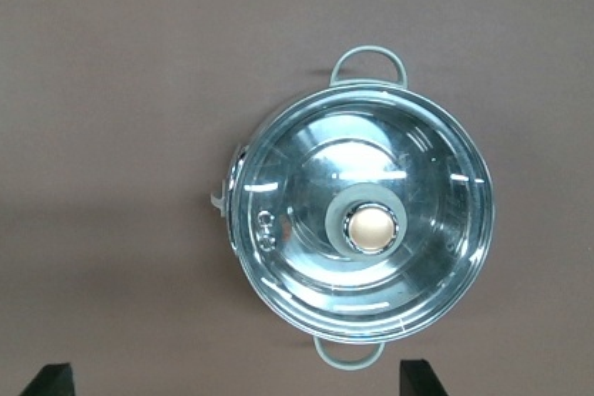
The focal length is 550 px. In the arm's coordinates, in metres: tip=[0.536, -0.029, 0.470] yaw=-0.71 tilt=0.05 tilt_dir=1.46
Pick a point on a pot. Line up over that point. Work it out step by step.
Pot: at (353, 202)
Where the gripper would land: (271, 196)
Offset right in the image ~ 0.073 m
Offset up in the image ~ 0.007 m
Image right, in the arm's axes = (cos(yaw), sin(yaw)) = (cos(-0.71), sin(-0.71)) = (0.758, -0.652)
Image up, in the arm's axes = (-sin(yaw), cos(yaw)) = (0.652, 0.758)
Move = offset right * image right + offset up * image up = 0.073 * (0.758, -0.652) + 0.007 * (0.652, 0.758) = (0.060, -0.042) m
New position = tip + move = (0.536, -0.029) + (0.060, -0.042) = (0.596, -0.071) m
Distance to move = sqrt(0.060**2 + (-0.042)**2) = 0.073 m
Already lined up (within 0.02 m)? 0.073 >= 0.02, so no
